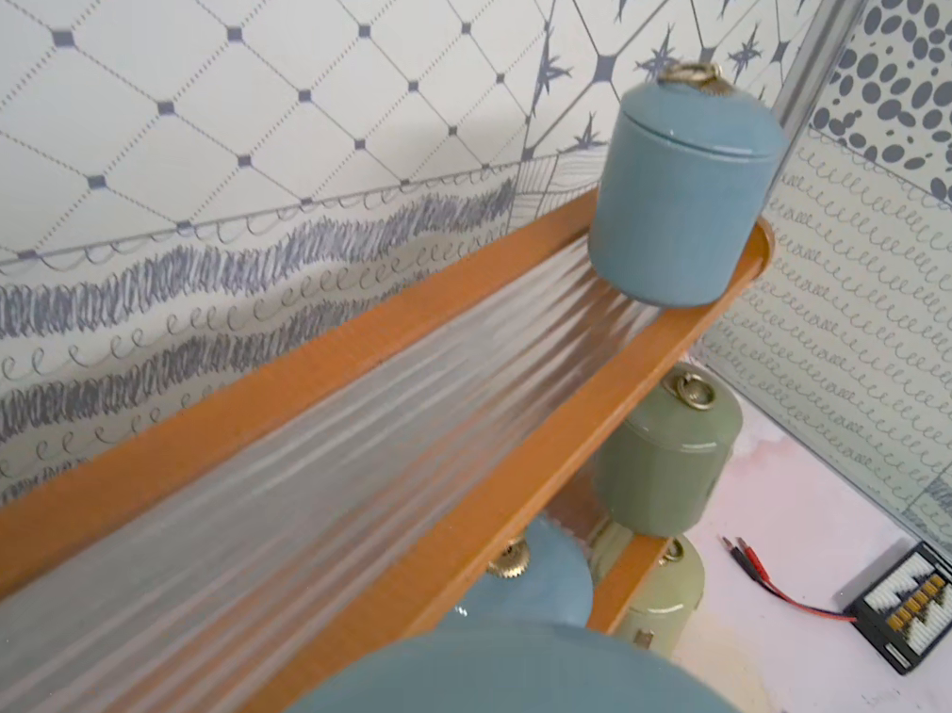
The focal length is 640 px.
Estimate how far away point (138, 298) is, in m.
0.330
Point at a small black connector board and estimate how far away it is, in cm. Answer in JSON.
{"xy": [922, 597], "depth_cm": 59.8}
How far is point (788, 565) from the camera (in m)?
0.612
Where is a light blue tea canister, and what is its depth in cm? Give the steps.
Location: (696, 138)
Edge pixels: (607, 155), (757, 215)
Size in the image = sqrt((757 - 607)^2 + (215 - 155)^2) = 162 px
Physical size: about 7.1 cm
Distance = focal length * physical size / size in the image = 640 * 7.1 / 162 = 28.0 cm
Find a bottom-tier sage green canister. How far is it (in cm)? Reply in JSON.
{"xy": [670, 593], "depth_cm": 42.5}
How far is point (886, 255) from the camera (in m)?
0.681
